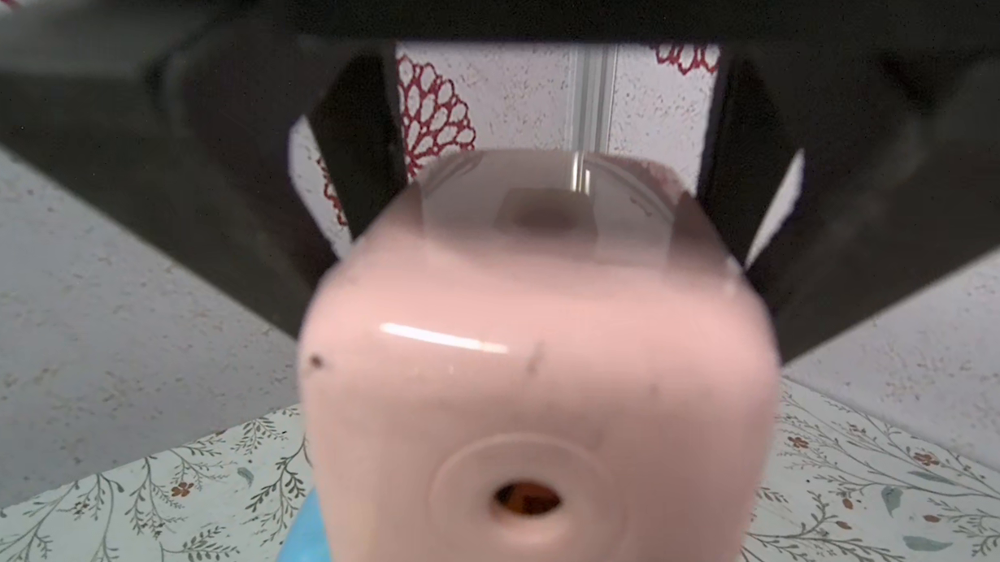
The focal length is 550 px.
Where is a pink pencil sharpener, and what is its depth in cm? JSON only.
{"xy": [541, 363], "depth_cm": 5.2}
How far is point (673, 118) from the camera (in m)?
0.586
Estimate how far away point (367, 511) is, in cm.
6.1
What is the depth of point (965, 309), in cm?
44.1
